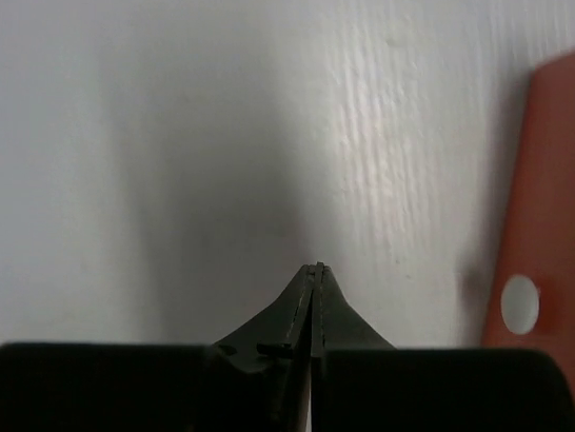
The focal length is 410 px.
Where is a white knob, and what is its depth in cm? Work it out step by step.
Location: (520, 293)
Edges: (519, 275), (519, 334)
Apparent span = 334 - 275 = 59 px
True span ≈ 2.2 cm
Depth = focal length * true span / apparent span = 410 * 2.2 / 59 = 15.3 cm
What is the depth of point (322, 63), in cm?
16.0
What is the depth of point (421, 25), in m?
0.160
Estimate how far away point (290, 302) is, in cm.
10.6
